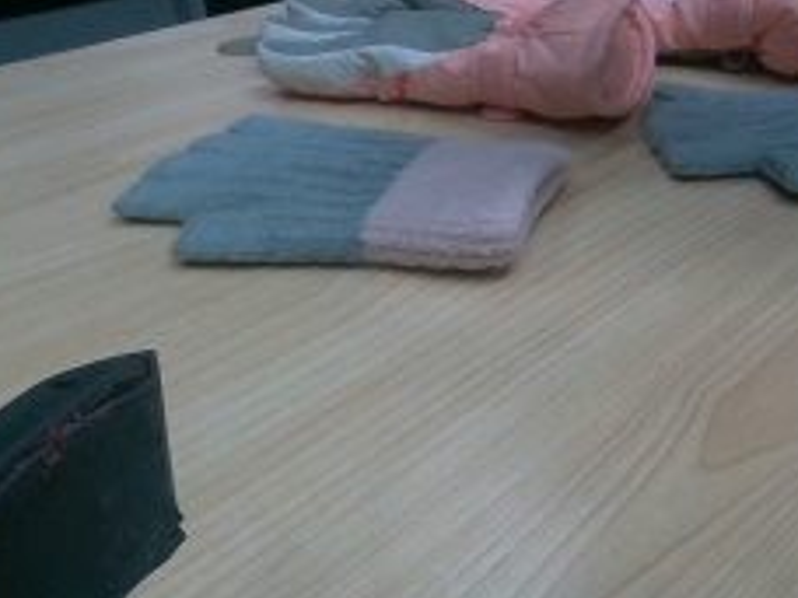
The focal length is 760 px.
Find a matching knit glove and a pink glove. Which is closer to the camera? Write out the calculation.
Matching knit glove: at (288, 190), depth ≈ 27.4 cm
Pink glove: at (775, 1), depth ≈ 35.8 cm
Comparison: 27.4 < 35.8
Closer: matching knit glove
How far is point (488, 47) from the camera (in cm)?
33.3
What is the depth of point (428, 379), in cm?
20.4
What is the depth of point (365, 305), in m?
0.233
